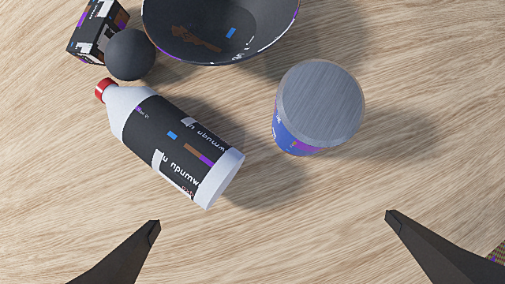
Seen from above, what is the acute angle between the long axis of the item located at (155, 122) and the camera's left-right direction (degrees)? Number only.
35
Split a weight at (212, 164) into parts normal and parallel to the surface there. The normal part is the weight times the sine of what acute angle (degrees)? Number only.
71
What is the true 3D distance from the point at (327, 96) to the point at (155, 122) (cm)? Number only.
15.8
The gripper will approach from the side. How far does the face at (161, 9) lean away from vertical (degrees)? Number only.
30
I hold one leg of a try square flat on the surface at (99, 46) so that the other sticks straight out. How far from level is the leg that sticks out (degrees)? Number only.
0
